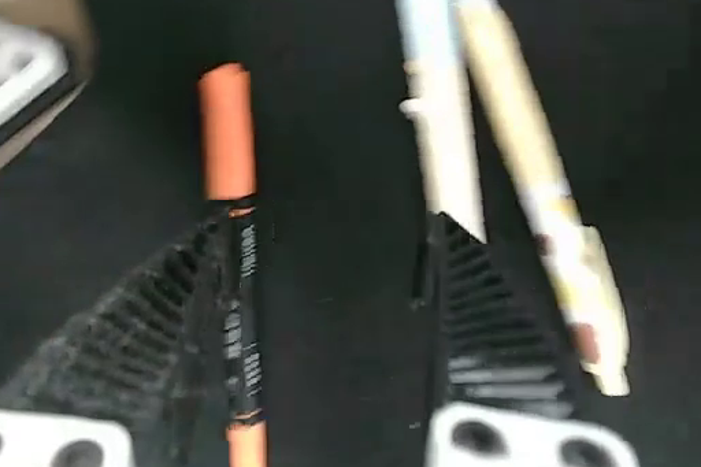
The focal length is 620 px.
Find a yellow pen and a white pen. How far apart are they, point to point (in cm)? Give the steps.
Yellow pen: pixel (536, 182), depth ~ 21.1 cm
White pen: pixel (425, 33), depth ~ 21.2 cm
Difference across the image ~ 6.3 cm
Depth difference = 21.2 - 21.1 = 0.1 cm
Distance = sqrt(difference across the image**2 + depth difference**2) = sqrt(6.3**2 + 0.1**2) = 6.3 cm
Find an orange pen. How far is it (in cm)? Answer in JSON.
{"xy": [226, 134], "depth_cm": 19.6}
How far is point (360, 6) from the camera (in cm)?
21.2
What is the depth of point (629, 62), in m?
0.223
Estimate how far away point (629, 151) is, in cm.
22.3
